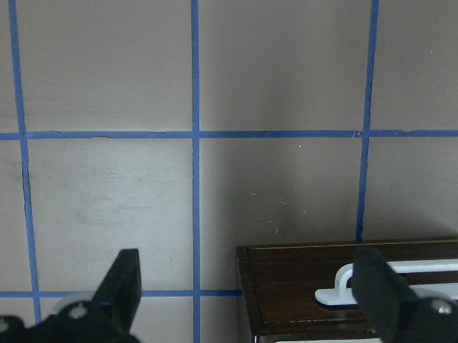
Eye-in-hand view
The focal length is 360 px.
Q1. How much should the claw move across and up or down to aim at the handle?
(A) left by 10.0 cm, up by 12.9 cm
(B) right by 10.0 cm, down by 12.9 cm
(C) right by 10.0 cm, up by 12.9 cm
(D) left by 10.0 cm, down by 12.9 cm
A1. (B)

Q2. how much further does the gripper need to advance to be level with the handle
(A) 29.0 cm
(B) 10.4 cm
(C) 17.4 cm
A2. (C)

